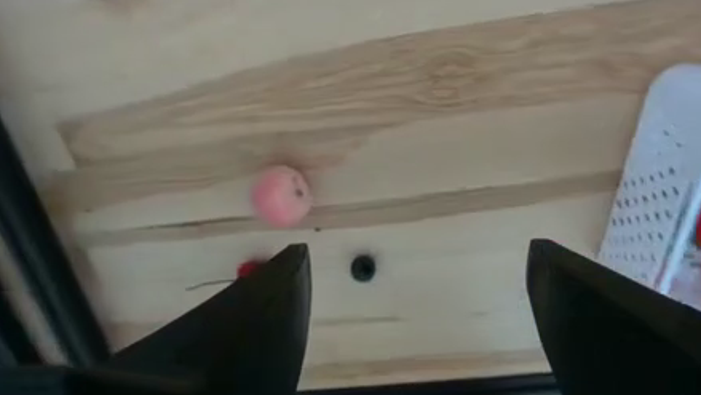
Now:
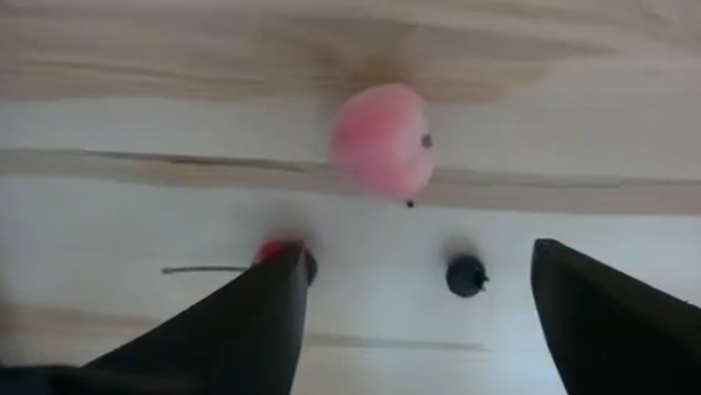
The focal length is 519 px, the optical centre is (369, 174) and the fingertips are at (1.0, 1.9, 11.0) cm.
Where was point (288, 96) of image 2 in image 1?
[233, 180]
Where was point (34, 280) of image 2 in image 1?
[128, 305]
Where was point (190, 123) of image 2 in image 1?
[188, 203]
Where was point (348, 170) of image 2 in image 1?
[257, 214]
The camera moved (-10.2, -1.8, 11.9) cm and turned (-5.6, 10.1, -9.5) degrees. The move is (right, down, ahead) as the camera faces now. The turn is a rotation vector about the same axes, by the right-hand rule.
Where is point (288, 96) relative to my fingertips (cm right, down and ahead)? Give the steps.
Match in image 1: (233, 180)
Lens distortion: small
Without the rotation = (233, 180) rotated by (5.6, -10.1, 9.5) degrees = (134, 96)
Shift in x = 134 - 288 = -154 px
Pixels from centre = 134 - 369 = -235 px
Depth = (focal length * move right - pixels from centre * move ahead) / shift = (519 * (-10.2) - (-235) * 11.9) / (-154) = (-5293.8 - (-2796.5)) / (-154) = -2497.3 / (-154) = 16.2 cm
Right of the camera = (x - centre x) * depth / focal length = (288 - 369) * 16.2 / 519 = -2.5 cm
Down from the camera = (y - centre y) * depth / focal length = (96 - 174) * 16.2 / 519 = -2.4 cm
Offset = (right, down, depth) - fingertips = (-2.5, -2.4, 16.2) - (1.0, 1.9, 11.0) = (-3.5, -4.3, 5.2) cm
If I closed now, would that point be between the fingertips? no
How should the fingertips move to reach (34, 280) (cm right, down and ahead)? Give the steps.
Match in image 1: (128, 305)
Lens distortion: small
Without the rotation = (128, 305) rotated by (5.6, -10.1, 9.5) degrees = (-5, 211)
Shift in y = 211 - 280 = -69 px
Pixels from centre = 211 - 174 = 37 px
Depth = (focal length * move down - pixels from centre * move ahead) / shift = (519 * (-1.8) - 37 * 11.9) / (-69) = (-934.2 - 440.3) / (-69) = -1374.5 / (-69) = 19.9 cm
Right of the camera ≈ -13.0 cm
Down from the camera ≈ 4.1 cm
Offset = (right, down, depth) - fingertips = (-13.0, 4.1, 19.9) - (1.0, 1.9, 11.0) = (-14.0, 2.2, 8.9) cm
If I closed now, would that point be between the fingertips? no
